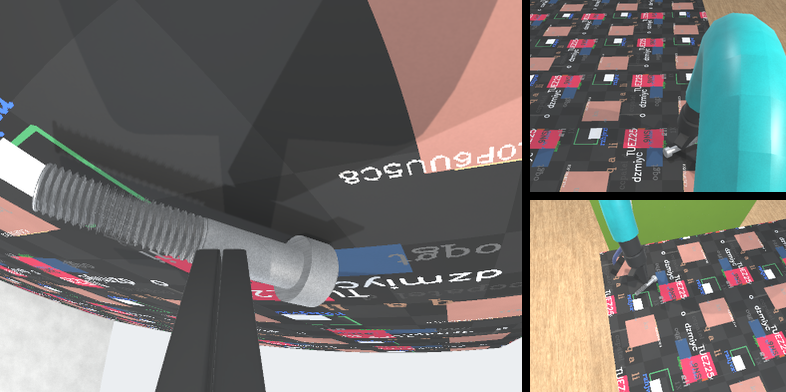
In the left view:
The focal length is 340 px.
How much does the wrist need to advance for the fingertips to be even with the bolt @ x=185, y=235?
around 0.5 cm
State whether the bolt @ x=185, y=235 appears left or right of the gripper.
left
